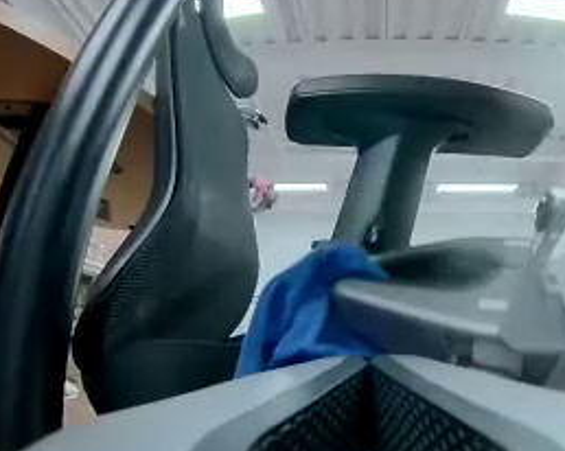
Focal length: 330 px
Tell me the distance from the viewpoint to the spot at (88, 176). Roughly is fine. 183 mm.
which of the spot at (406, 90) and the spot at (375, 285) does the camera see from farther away The spot at (406, 90).
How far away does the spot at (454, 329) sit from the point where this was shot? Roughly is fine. 111 mm.
